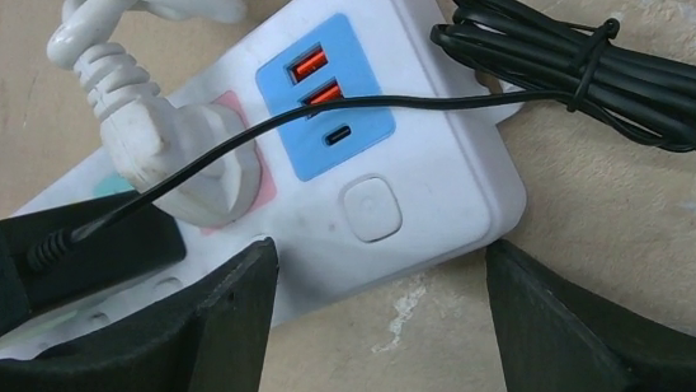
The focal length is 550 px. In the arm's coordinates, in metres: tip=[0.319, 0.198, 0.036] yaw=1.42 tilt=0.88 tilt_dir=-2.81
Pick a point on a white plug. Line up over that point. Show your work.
White plug: pixel (222, 185)
Spot straight below the gripper: (381, 242)
Error right in the picture ≈ -0.038 m
Error up in the picture ≈ 0.015 m
Picture right, in the arm's axes = (cos(yaw), sin(yaw)) = (cos(1.42), sin(1.42)) = (0.150, 0.989)
Picture up, in the arm's axes = (-sin(yaw), cos(yaw)) = (-0.989, 0.150)
Move = error right × picture right + error up × picture up = -0.038 × (0.150, 0.989) + 0.015 × (-0.989, 0.150) = (-0.021, -0.035) m
Goal = tip + move = (0.319, 0.198) + (-0.021, -0.035) = (0.298, 0.163) m
Distance to move = √((-0.021)² + (-0.035)²) = 0.041 m
Lined up before the move (within 0.02 m)? 0.041 ≥ 0.02, so no
